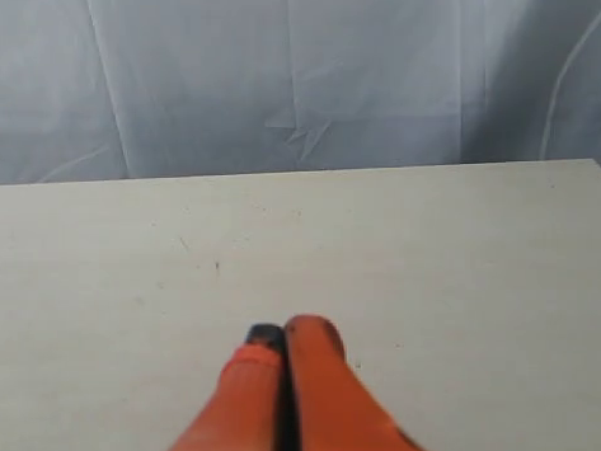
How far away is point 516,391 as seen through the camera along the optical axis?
1.556 feet

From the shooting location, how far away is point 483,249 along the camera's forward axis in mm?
610

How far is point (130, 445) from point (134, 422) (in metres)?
0.02

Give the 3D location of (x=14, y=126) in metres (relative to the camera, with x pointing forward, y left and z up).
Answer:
(0.812, 0.375, 0.130)

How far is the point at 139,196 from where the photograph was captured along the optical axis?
686 millimetres

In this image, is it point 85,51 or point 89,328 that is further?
point 85,51

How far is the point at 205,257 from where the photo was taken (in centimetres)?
60.1

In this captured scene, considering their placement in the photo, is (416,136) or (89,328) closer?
(89,328)

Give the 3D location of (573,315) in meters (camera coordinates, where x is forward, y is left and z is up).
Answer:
(0.539, -0.229, -0.075)

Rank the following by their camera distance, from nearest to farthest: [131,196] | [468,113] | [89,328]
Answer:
[89,328] < [131,196] < [468,113]

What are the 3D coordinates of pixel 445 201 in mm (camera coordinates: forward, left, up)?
(677, -155, 26)

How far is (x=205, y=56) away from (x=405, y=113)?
261 millimetres

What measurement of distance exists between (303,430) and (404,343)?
0.44 metres

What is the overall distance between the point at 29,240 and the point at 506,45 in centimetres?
57.1

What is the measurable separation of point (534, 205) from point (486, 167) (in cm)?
8.5

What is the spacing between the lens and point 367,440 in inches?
3.00

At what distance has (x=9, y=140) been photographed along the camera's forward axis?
825mm

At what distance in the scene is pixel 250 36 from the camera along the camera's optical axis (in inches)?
28.97

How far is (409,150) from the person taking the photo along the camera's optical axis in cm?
82.4

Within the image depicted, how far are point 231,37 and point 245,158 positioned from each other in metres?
0.17

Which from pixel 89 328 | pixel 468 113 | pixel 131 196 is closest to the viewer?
pixel 89 328

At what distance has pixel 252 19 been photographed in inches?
28.51
